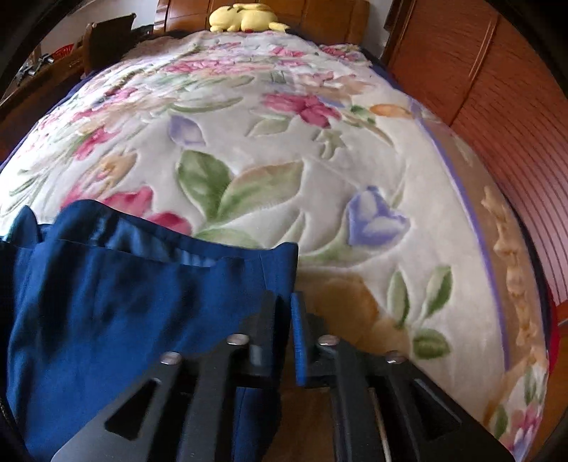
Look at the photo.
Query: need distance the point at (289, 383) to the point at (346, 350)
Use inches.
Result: about 3.6 inches
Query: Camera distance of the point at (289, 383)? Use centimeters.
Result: about 13.6 centimeters
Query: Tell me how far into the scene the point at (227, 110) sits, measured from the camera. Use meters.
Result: about 0.307 meters
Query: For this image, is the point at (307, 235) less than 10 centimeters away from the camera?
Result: no
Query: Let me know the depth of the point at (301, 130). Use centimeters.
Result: about 29.6 centimeters
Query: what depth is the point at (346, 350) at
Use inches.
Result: about 2.8 inches
